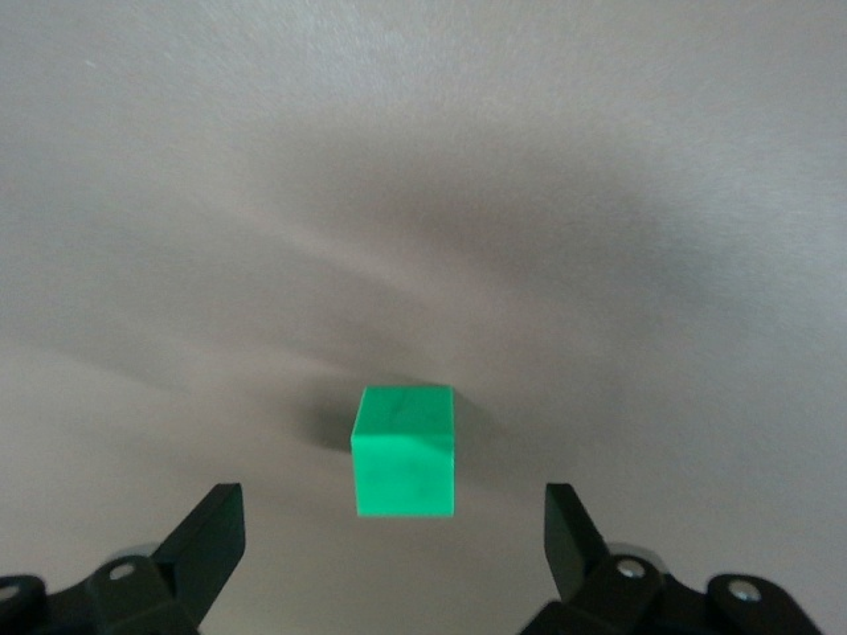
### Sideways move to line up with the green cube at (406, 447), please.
right 4 millimeters

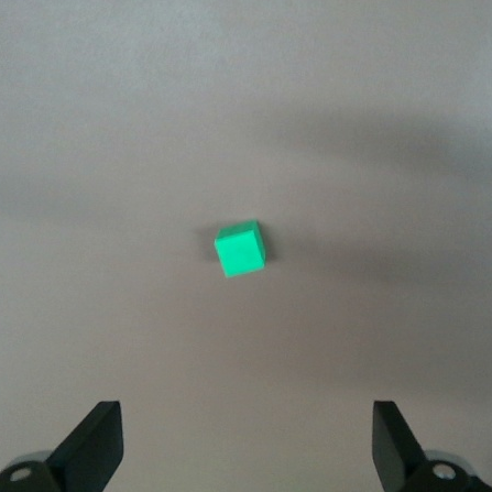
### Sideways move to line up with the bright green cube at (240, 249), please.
left 19 millimeters

